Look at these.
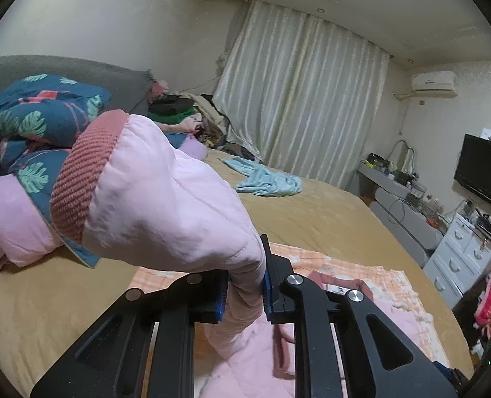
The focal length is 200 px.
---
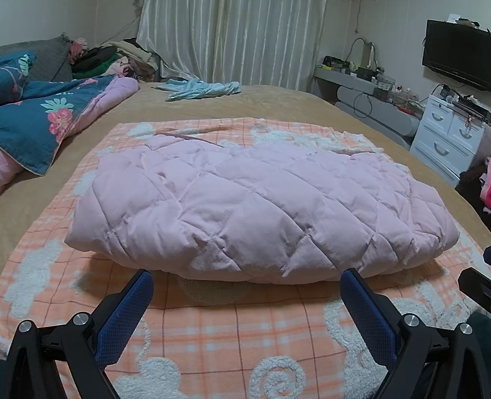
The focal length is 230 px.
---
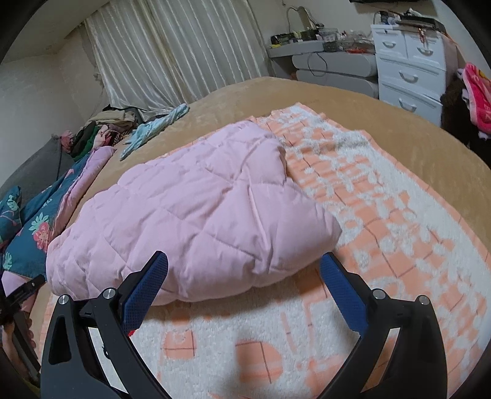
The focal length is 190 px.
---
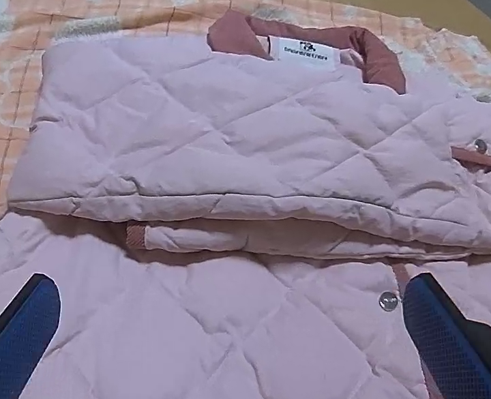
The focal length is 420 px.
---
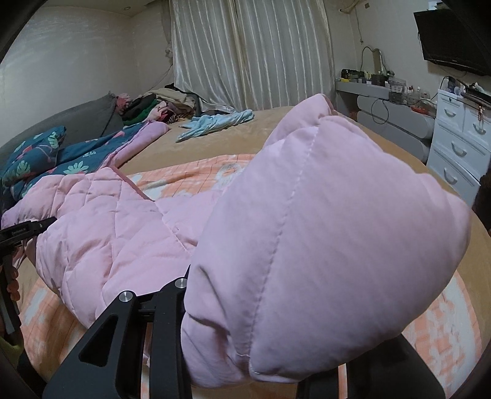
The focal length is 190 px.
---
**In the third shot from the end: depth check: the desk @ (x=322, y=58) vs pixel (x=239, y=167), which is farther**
Seen from the camera, of the desk @ (x=322, y=58) and pixel (x=239, y=167) the further one is the desk @ (x=322, y=58).

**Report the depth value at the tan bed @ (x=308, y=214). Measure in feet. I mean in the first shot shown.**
The z-distance from the camera to the tan bed @ (x=308, y=214) is 3.3 ft.

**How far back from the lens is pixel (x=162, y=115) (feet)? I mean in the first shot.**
Along the camera's viewing axis, pixel (x=162, y=115) is 5.4 ft out.

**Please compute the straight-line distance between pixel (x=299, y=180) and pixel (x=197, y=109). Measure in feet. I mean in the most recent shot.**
As the crow flies, pixel (x=299, y=180) to pixel (x=197, y=109) is 8.8 ft.

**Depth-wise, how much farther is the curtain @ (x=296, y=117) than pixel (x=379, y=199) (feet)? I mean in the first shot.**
Along the viewing axis, the curtain @ (x=296, y=117) lies beyond pixel (x=379, y=199) by 1.4 ft.

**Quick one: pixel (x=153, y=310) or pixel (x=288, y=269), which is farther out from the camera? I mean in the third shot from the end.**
Ranking pixel (x=288, y=269) and pixel (x=153, y=310) by depth, the farther comes out as pixel (x=153, y=310).

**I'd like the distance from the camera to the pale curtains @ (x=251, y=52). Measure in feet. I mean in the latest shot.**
The distance between the lens and the pale curtains @ (x=251, y=52) is 6.4 ft.

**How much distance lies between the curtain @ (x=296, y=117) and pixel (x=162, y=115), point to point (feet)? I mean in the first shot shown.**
Taking depth into account, the curtain @ (x=296, y=117) and pixel (x=162, y=115) are 5.5 ft apart.

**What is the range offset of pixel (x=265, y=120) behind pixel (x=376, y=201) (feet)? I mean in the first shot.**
Relative to pixel (x=376, y=201), pixel (x=265, y=120) is further back by 1.3 ft.

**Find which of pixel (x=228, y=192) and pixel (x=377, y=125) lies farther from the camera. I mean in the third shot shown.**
Given pixel (x=228, y=192) and pixel (x=377, y=125), the farther one from the lens is pixel (x=377, y=125).

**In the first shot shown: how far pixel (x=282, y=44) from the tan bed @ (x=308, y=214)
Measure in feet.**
The estimated distance from the tan bed @ (x=308, y=214) to pixel (x=282, y=44) is 7.7 ft.

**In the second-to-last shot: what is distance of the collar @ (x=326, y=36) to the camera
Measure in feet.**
The depth of the collar @ (x=326, y=36) is 1.7 ft.

